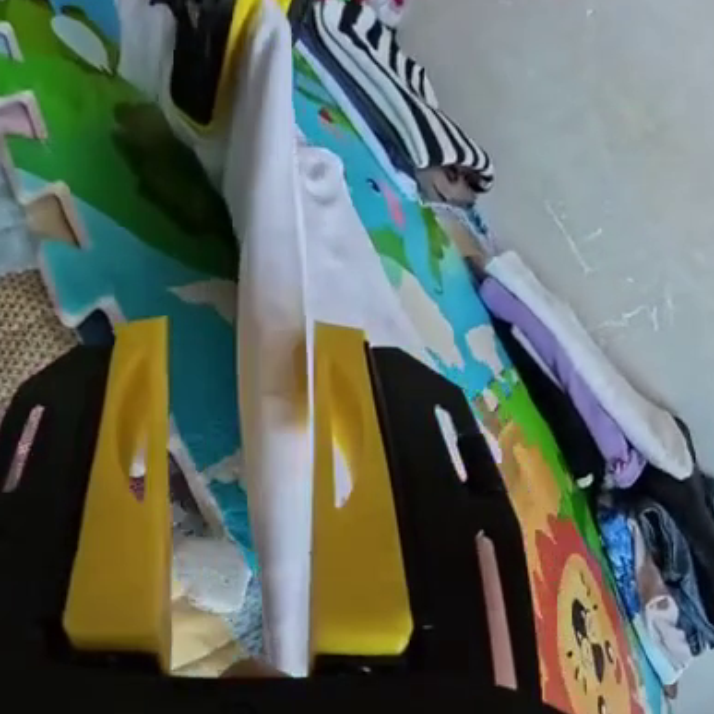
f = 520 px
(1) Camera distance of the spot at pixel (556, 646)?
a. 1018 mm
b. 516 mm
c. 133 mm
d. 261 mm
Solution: b. 516 mm
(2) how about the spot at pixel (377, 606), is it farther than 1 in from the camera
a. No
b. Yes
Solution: b. Yes
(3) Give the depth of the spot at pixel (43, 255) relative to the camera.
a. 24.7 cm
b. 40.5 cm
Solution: a. 24.7 cm
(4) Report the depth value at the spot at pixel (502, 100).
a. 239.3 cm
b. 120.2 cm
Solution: b. 120.2 cm
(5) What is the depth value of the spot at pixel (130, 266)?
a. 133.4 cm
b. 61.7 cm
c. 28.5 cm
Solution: c. 28.5 cm
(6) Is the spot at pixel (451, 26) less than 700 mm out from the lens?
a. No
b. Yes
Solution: a. No
